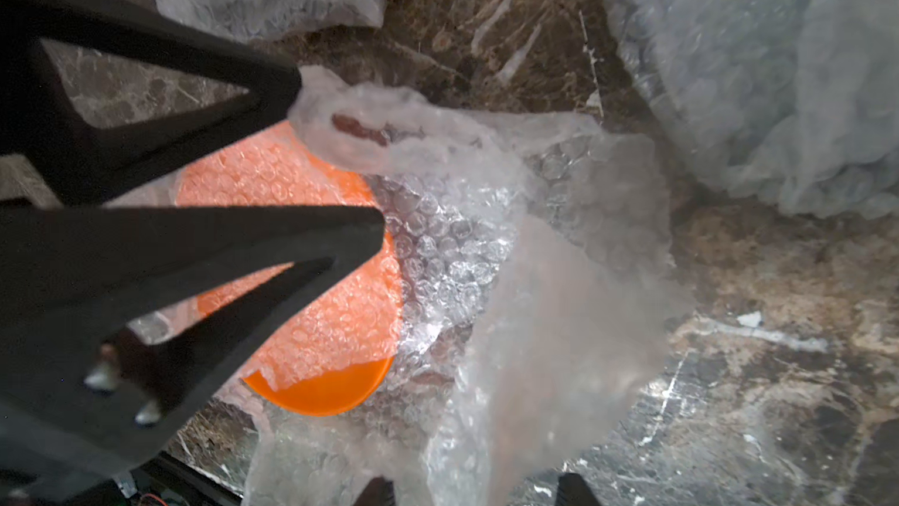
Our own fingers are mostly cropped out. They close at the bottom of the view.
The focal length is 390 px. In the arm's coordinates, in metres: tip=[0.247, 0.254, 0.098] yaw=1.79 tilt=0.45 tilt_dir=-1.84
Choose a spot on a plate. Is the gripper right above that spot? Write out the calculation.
Plate: pixel (334, 392)
Where the gripper would land: (555, 345)
Offset right in the picture ~ -0.115 m
Offset up in the picture ~ -0.041 m
Picture right, in the arm's axes = (cos(yaw), sin(yaw)) = (cos(1.79), sin(1.79)) = (-0.217, 0.976)
Picture up, in the arm's axes = (-sin(yaw), cos(yaw)) = (-0.976, -0.217)
Move = offset right * picture right + offset up * picture up = -0.115 * (-0.217, 0.976) + (-0.041) * (-0.976, -0.217) = (0.065, -0.103) m
New position = tip + move = (0.247, 0.254) + (0.065, -0.103) = (0.312, 0.151) m
Distance to move = sqrt(0.065**2 + (-0.103)**2) = 0.122 m
Lined up (within 0.02 m)? 0.122 >= 0.02, so no
